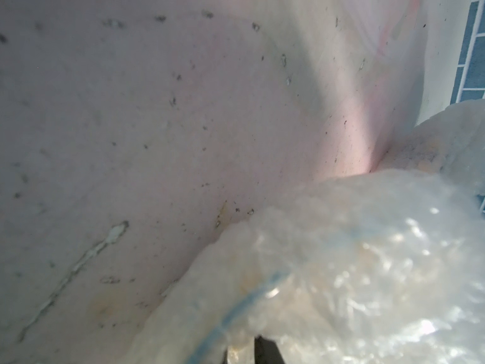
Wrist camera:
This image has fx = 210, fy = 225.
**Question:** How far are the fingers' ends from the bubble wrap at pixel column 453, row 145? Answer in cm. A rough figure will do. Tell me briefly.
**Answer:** About 23 cm.

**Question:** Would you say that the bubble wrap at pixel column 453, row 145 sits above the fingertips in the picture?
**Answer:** Yes.

